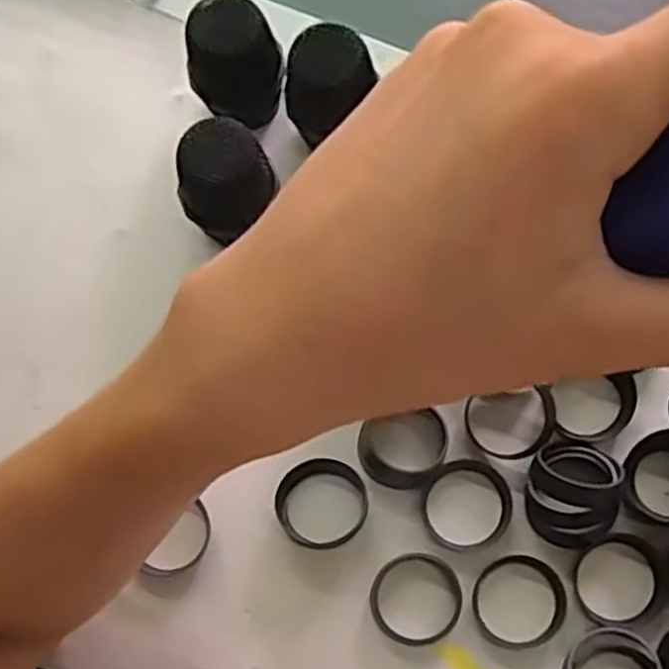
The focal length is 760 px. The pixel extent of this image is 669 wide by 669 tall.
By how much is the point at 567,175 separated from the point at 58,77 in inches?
14.97

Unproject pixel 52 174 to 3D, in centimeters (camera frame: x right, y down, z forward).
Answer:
(-15.3, -8.3, 44.6)

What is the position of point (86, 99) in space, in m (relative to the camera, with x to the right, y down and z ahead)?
(-0.134, -0.124, 0.455)

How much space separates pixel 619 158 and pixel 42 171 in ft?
1.21

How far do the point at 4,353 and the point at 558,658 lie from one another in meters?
0.34

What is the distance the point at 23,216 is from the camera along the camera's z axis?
0.45 m

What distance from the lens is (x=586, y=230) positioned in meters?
0.15

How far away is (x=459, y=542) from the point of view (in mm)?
357

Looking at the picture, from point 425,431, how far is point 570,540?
87mm

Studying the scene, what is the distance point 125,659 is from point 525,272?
0.29 m

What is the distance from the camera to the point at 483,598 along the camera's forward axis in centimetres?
34.7

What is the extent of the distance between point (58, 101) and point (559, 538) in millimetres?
354

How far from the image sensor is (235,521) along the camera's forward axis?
1.204 ft

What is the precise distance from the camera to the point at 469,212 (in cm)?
14.9

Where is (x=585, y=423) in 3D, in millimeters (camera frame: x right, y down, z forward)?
(126, 45, 371)

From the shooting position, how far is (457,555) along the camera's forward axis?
355 millimetres

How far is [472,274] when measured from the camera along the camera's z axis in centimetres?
15.2

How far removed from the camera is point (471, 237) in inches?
5.89
